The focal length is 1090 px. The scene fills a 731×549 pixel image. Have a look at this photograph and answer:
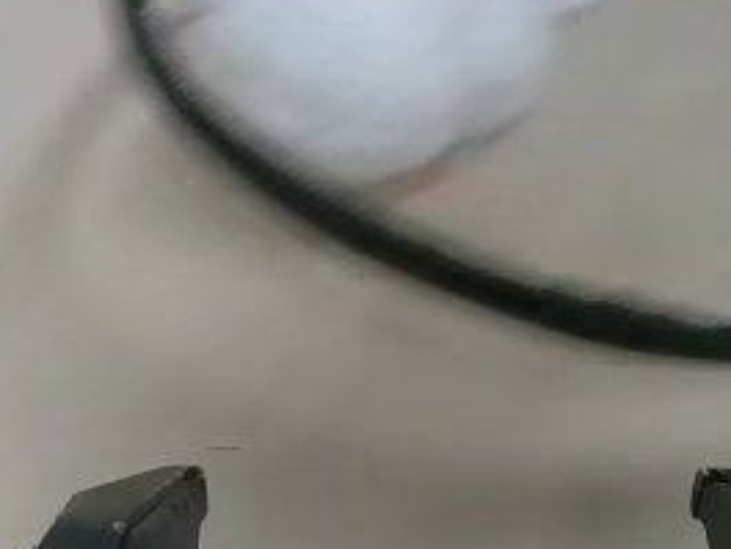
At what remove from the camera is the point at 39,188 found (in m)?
0.21

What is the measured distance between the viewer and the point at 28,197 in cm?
21.1

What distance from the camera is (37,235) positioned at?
0.20 m

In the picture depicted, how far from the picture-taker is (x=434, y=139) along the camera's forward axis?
19.0 cm

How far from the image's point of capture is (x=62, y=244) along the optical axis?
200 mm
